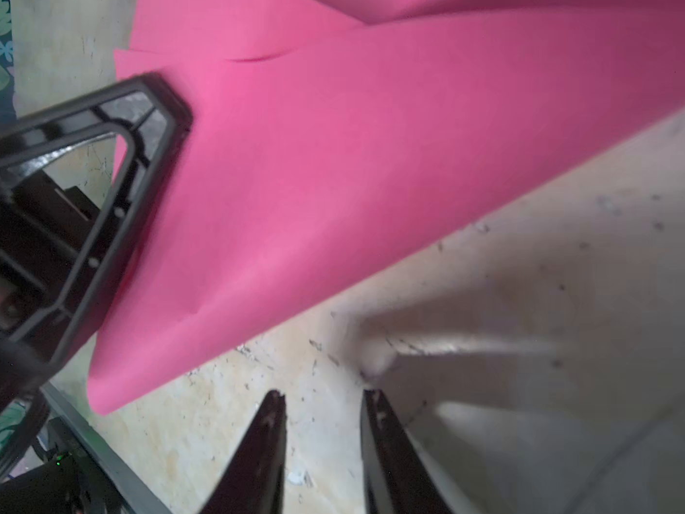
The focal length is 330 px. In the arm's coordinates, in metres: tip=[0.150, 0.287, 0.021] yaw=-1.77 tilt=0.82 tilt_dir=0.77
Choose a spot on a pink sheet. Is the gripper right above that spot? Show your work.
Pink sheet: at (362, 140)
Where the gripper would land: (349, 385)
Gap right in the picture ≈ 0.018 m
Gap up in the picture ≈ 0.069 m
Picture right, in the arm's axes = (cos(yaw), sin(yaw)) = (cos(-1.77), sin(-1.77)) = (-0.198, -0.980)
Picture up, in the arm's axes = (-sin(yaw), cos(yaw)) = (0.980, -0.198)
Move = gap right * picture right + gap up * picture up = 0.018 * (-0.198, -0.980) + 0.069 * (0.980, -0.198) = (0.064, -0.031) m
Goal = tip + move = (0.150, 0.287) + (0.064, -0.031) = (0.214, 0.256) m
Length of the move = sqrt(0.064^2 + (-0.031)^2) = 0.071 m
Lined up (within 0.02 m)? 0.071 >= 0.02, so no
